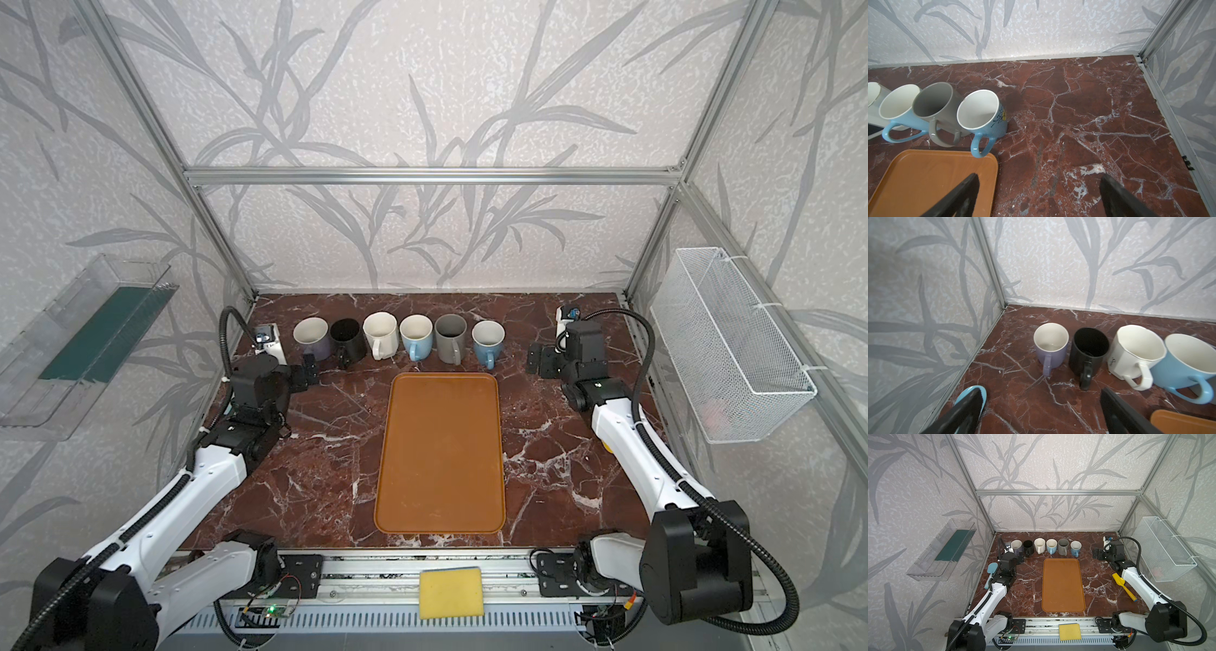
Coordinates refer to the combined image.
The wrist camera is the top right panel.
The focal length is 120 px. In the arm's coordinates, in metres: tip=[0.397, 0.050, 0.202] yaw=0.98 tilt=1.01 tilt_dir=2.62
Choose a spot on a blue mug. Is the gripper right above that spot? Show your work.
Blue mug: pixel (981, 112)
Where the gripper would land: (1045, 184)
Offset right in the picture ≈ -0.145 m
Offset up in the picture ≈ 0.140 m
Picture right, in the arm's axes = (cos(yaw), sin(yaw)) = (cos(0.98), sin(0.98)) = (0.557, 0.830)
Picture up, in the arm's axes = (-sin(yaw), cos(yaw)) = (-0.830, 0.557)
Move = offset right × picture right + offset up × picture up = -0.145 × (0.557, 0.830) + 0.140 × (-0.830, 0.557) = (-0.197, -0.042) m
Goal = tip + move = (0.397, 0.050) + (-0.197, -0.042) = (0.200, 0.008) m
Length of the move = √((-0.197)² + (-0.042)²) = 0.201 m
Lined up (within 0.02 m)? 0.201 ≥ 0.02, so no
